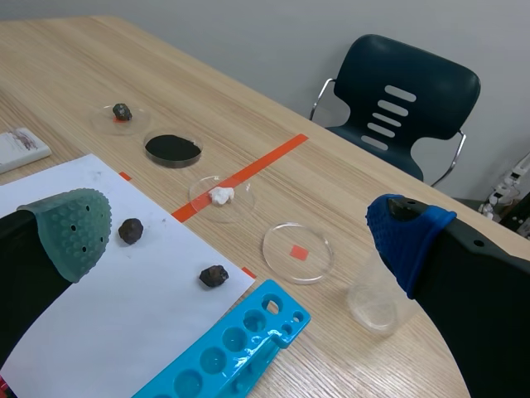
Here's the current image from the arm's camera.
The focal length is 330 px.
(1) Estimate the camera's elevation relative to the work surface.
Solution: The lens's height over the work surface is 318 millimeters.
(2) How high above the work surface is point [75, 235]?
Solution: Measured up from the work surface, point [75, 235] is at 235 millimeters.
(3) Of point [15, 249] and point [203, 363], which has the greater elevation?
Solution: Of point [15, 249] and point [203, 363], point [15, 249] is higher.
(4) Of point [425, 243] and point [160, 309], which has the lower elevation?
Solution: The one that's lower is point [160, 309].
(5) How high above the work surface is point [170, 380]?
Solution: Point [170, 380] is 74 millimeters above the work surface.
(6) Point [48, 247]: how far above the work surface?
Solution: Point [48, 247] is 238 millimeters above the work surface.
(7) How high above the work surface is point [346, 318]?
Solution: Relative to the work surface, the height of point [346, 318] is 0 millimeters.
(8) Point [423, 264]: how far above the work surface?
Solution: Relative to the work surface, the height of point [423, 264] is 253 millimeters.
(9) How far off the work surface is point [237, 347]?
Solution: Point [237, 347] is 70 millimeters above the work surface.
